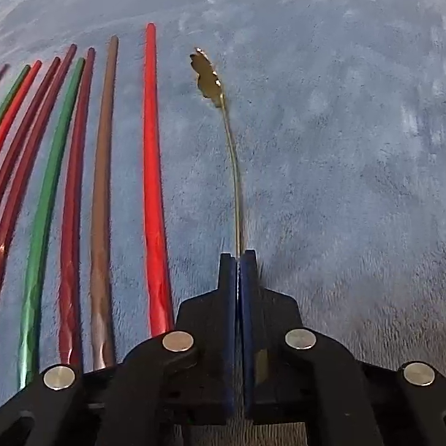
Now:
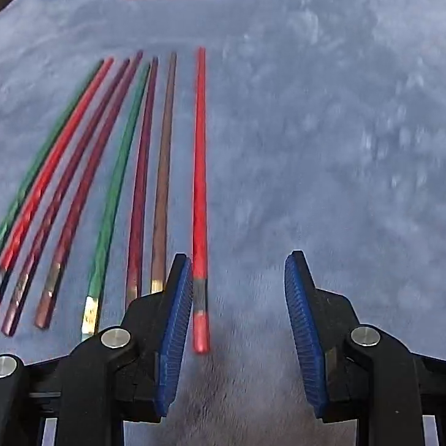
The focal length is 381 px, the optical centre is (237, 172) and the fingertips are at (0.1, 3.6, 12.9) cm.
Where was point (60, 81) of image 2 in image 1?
out of view
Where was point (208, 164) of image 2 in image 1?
[168, 193]
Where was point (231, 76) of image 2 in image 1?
[192, 54]
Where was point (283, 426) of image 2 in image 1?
out of view
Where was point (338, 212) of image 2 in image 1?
[389, 246]
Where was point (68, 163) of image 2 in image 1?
out of view
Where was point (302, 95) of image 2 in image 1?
[300, 64]
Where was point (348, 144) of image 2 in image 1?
[384, 128]
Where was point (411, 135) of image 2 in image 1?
out of view
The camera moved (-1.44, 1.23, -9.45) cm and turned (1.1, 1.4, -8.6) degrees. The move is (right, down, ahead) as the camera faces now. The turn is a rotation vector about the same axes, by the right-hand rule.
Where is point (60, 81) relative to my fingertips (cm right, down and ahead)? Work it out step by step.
Match in image 1: out of view, so can't triangulate
Depth by eye ~ 30.9 cm
Right of the camera ~ -15.9 cm
Down from the camera ~ -8.1 cm
From the fingertips = (right, down, depth) - fingertips = (-15.9, -8.1, 30.9) - (0.1, 3.6, 12.9) = (-16.0, -11.7, 18.0) cm
Between the fingers? no
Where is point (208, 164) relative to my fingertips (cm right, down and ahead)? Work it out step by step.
Match in image 1: (168, 193)
Lens distortion: small
With the camera's turn undone = (168, 193) rotated by (-1.1, -1.4, 8.6) degrees = (155, 189)
Parallax in x = 155 - 208 = -53 px
Pixels from centre = 155 - 237 = -82 px
Depth = (focal length * move right - pixels from centre * move ahead) / parallax = (381 * (-1.44) - (-82) * (-9.45)) / (-53) = (-548.64 - 774.9) / (-53) = -1323.54 / (-53) = 25.0 cm
Right of the camera = (x - centre x) * depth / focal length = (208 - 237) * 25.0 / 381 = -1.9 cm
Down from the camera = (y - centre y) * depth / focal length = (164 - 172) * 25.0 / 381 = -0.5 cm
From the fingertips = (right, down, depth) - fingertips = (-1.9, -0.5, 25.0) - (0.1, 3.6, 12.9) = (-2.0, -4.1, 12.1) cm
Between the fingers? no
